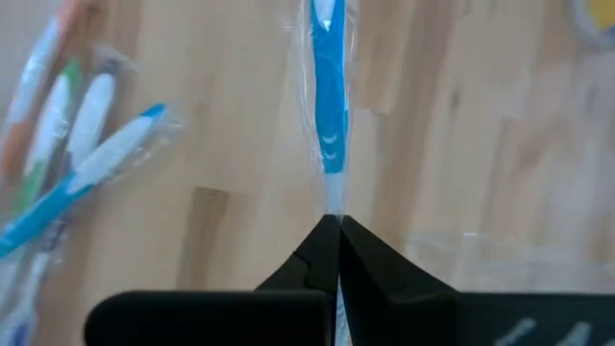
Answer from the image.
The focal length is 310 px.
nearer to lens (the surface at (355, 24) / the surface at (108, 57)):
the surface at (108, 57)
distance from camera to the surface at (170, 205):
20.2cm
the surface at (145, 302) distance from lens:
3.5cm
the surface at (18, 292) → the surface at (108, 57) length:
14.7cm
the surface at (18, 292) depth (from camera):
18.0cm
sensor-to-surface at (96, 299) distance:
19.3cm
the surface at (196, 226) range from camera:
20.8cm
